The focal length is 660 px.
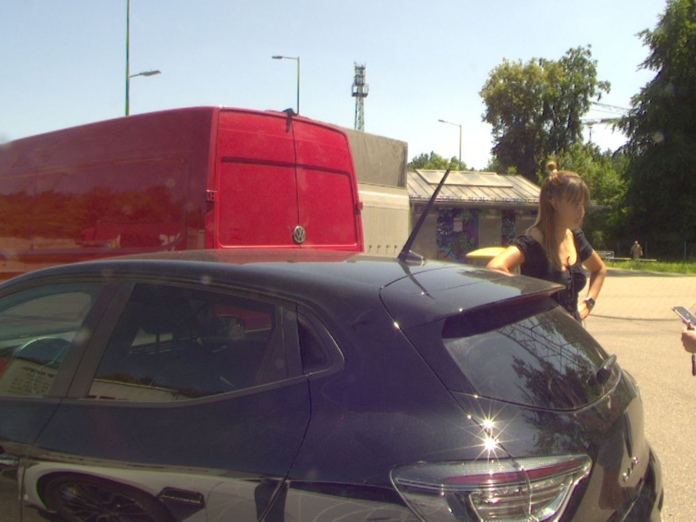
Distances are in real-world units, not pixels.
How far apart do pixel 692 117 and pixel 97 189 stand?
178ft

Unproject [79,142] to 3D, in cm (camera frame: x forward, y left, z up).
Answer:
(625, 242, 104)

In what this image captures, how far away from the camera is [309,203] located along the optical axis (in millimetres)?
5700

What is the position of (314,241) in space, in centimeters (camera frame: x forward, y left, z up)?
(572, 28, 16)

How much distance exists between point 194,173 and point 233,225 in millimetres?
471

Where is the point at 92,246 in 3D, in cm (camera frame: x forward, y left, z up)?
(590, 217, 13)

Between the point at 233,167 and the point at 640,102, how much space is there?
52514 millimetres

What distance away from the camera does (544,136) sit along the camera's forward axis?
61641 mm

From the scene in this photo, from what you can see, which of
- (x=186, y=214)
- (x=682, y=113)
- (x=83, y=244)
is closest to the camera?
(x=186, y=214)

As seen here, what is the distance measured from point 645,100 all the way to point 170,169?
5240 cm

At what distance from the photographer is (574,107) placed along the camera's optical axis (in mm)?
60740

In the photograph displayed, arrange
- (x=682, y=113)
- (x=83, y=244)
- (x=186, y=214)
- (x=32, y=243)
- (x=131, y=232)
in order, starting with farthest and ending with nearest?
1. (x=682, y=113)
2. (x=32, y=243)
3. (x=83, y=244)
4. (x=131, y=232)
5. (x=186, y=214)

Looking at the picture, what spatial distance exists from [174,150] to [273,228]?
0.96 meters

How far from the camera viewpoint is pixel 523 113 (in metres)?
63.0

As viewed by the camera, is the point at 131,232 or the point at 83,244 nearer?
the point at 131,232

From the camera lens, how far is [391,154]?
920 centimetres

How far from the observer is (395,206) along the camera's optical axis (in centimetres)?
924

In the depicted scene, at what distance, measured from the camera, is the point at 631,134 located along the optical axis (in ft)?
167

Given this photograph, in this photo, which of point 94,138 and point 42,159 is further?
point 42,159

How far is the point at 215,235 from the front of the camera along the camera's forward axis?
502cm

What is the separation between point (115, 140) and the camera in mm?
5836

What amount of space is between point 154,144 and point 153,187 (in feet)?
1.13

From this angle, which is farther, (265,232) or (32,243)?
(32,243)
